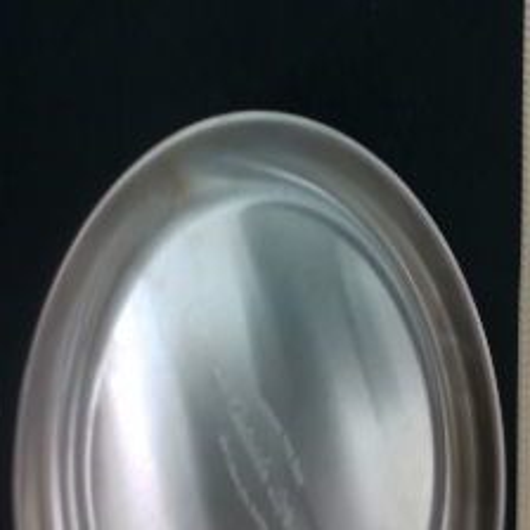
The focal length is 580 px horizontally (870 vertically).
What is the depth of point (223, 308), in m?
0.21
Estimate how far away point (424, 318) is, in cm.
21.5
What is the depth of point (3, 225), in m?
0.21
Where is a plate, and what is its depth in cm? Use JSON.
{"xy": [261, 325], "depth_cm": 21.5}
